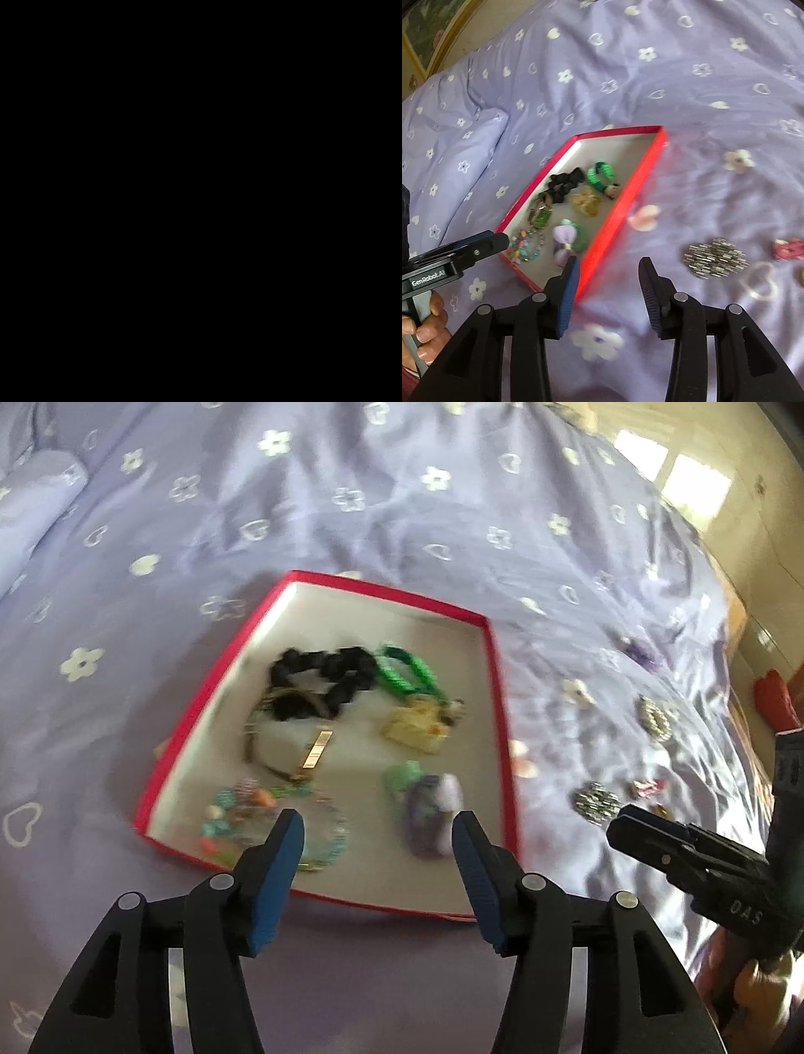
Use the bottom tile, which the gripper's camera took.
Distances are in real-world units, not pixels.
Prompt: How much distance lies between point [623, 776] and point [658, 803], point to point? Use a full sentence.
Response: Point [623, 776] and point [658, 803] sit about 5.9 cm from each other.

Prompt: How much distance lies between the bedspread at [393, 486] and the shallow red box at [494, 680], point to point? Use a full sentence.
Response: The bedspread at [393, 486] and the shallow red box at [494, 680] sit about 33.8 cm from each other.

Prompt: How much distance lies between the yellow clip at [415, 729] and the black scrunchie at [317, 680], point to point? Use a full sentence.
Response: The yellow clip at [415, 729] and the black scrunchie at [317, 680] sit about 8.3 cm from each other.

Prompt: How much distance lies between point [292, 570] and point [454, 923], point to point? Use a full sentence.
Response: Point [292, 570] and point [454, 923] sit about 33.3 cm from each other.

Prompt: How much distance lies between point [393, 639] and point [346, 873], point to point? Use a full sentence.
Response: Point [393, 639] and point [346, 873] sit about 21.5 cm from each other.

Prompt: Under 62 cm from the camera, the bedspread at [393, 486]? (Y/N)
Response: Y.

